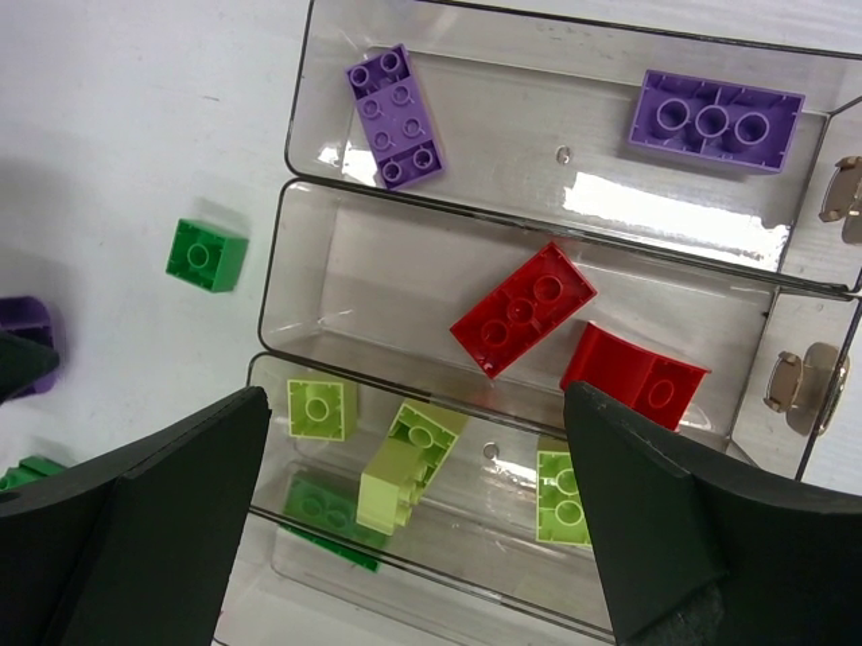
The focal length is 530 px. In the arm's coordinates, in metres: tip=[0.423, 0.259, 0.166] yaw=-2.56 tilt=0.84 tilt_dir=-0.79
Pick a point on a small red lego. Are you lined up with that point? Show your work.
Small red lego: at (546, 290)
Where the gripper would land if lowered vertically: (472, 354)
Error right in the picture ≈ 0.035 m
Error up in the picture ≈ 0.030 m
Picture right, in the arm's axes = (cos(yaw), sin(yaw)) = (cos(-2.56), sin(-2.56)) = (-0.836, -0.549)
Picture up, in the arm's axes = (-sin(yaw), cos(yaw)) = (0.549, -0.836)
Move = error right · picture right + error up · picture up = 0.035 · (-0.836, -0.549) + 0.030 · (0.549, -0.836) = (-0.013, -0.044) m
New position = tip + move = (0.423, 0.259) + (-0.013, -0.044) = (0.410, 0.215) m
Length of the move = √((-0.013)² + (-0.044)²) = 0.046 m
Lined up (within 0.02 m)? 0.046 ≥ 0.02, so no
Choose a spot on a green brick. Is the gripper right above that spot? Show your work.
Green brick: at (208, 255)
Where the gripper would land if lowered vertically: (472, 354)
Error right in the picture ≈ -0.143 m
Error up in the picture ≈ 0.051 m
Picture right, in the arm's axes = (cos(yaw), sin(yaw)) = (cos(-2.56), sin(-2.56)) = (-0.836, -0.549)
Picture up, in the arm's axes = (-sin(yaw), cos(yaw)) = (0.549, -0.836)
Move = error right · picture right + error up · picture up = -0.143 · (-0.836, -0.549) + 0.051 · (0.549, -0.836) = (0.148, 0.036) m
New position = tip + move = (0.423, 0.259) + (0.148, 0.036) = (0.571, 0.295) m
Length of the move = √(0.148² + 0.036²) = 0.152 m
Lined up (within 0.02 m)? 0.152 ≥ 0.02, so no
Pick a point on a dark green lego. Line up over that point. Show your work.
Dark green lego: at (318, 504)
Where the gripper would land if lowered vertically: (472, 354)
Error right in the picture ≈ -0.079 m
Error up in the picture ≈ -0.078 m
Picture right, in the arm's axes = (cos(yaw), sin(yaw)) = (cos(-2.56), sin(-2.56)) = (-0.836, -0.549)
Picture up, in the arm's axes = (-sin(yaw), cos(yaw)) = (0.549, -0.836)
Move = error right · picture right + error up · picture up = -0.079 · (-0.836, -0.549) + (-0.078) · (0.549, -0.836) = (0.023, 0.109) m
New position = tip + move = (0.423, 0.259) + (0.023, 0.109) = (0.446, 0.368) m
Length of the move = √(0.023² + 0.109²) = 0.111 m
Lined up before moving (within 0.02 m)? 0.111 ≥ 0.02, so no
